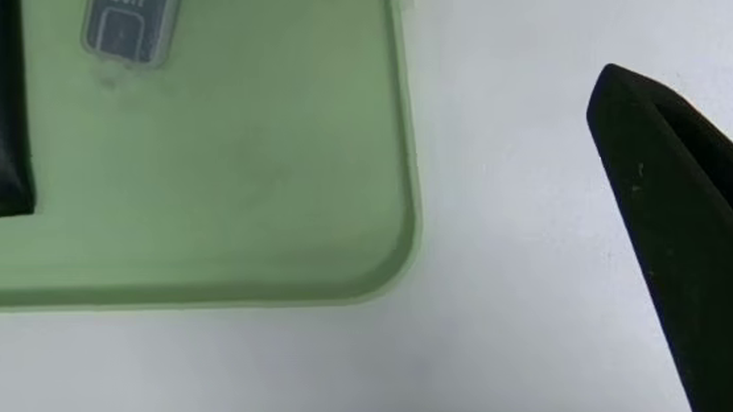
Q1. depth of the point at (620, 93)
Reply in plain English.
A1. I'd estimate 11.9 centimeters.

Q2. The point at (526, 275): more than 16 centimeters from the lens or not? (yes/no)
A2. yes

Q3. Distance of the point at (569, 213) from the lens? Reply in plain English.
A3. I'd say 33.8 centimeters.

Q4. In this image, is the point at (536, 111) over 70 centimeters away from the camera? (yes/no)
A4. no

Q5. Check if the point at (56, 87) is closer to camera than the point at (621, 87). (yes/no)
A5. no

Q6. distance from camera to the point at (107, 90)? Reply in plain English.
A6. Roughly 35.4 centimeters from the viewpoint.

Q7. Estimate the distance that separates the point at (107, 90) and the point at (56, 87). Reply in plain English.
A7. Somewhere around 2.5 centimeters.

